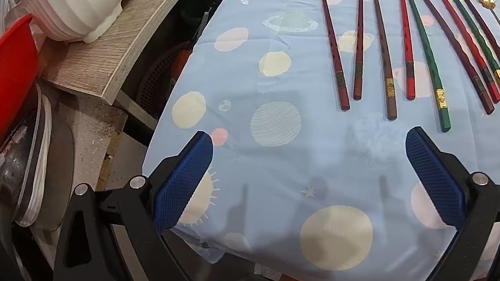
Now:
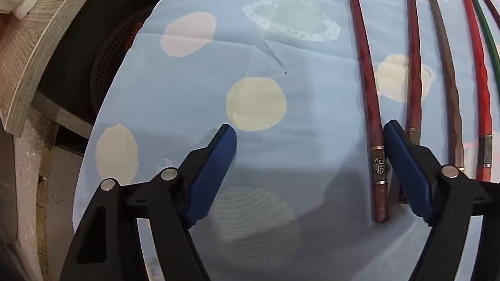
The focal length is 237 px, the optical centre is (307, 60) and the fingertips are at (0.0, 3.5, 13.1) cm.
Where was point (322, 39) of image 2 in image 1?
[308, 30]
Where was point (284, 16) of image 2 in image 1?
[287, 22]
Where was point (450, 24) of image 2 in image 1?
[387, 9]
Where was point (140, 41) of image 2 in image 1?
[199, 48]
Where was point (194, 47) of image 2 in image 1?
[236, 45]
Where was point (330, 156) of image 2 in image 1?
[315, 81]
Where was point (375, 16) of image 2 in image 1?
[338, 14]
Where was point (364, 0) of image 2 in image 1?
[332, 7]
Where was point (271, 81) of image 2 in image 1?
[282, 52]
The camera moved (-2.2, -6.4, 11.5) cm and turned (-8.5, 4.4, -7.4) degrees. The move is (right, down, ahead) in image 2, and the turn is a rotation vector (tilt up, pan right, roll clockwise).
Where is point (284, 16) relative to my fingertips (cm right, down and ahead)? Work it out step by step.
Match in image 1: (287, 22)
Lens distortion: small
Without the rotation = (287, 22) rotated by (8.5, -4.4, 7.4) degrees = (275, -19)
Parallax in y = -19 - 16 = -35 px
Pixels from centre = -19 - 60 = -79 px
Depth = (focal length * move down - pixels from centre * move ahead) / parallax = (237 * (-6.4) - (-79) * 11.5) / (-35) = (-1516.8 - (-908.5)) / (-35) = -608.3 / (-35) = 17.4 cm
Right of the camera = (x - centre x) * depth / focal length = (284 - 307) * 17.4 / 237 = -1.7 cm
Down from the camera = (y - centre y) * depth / focal length = (16 - 60) * 17.4 / 237 = -3.2 cm
Offset = (right, down, depth) - fingertips = (-1.7, -3.2, 17.4) - (0.0, 3.5, 13.1) = (-1.7, -6.7, 4.3) cm
Between the fingers? no
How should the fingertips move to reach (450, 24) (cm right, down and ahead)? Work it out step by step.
Match in image 1: (387, 9)
Lens distortion: too large to triangulate
Depth ≈ 15.6 cm
Right of the camera ≈ 11.0 cm
Down from the camera ≈ -2.8 cm
Offset = (right, down, depth) - fingertips = (11.0, -2.8, 15.6) - (0.0, 3.5, 13.1) = (11.0, -6.3, 2.5) cm
Between the fingers? no
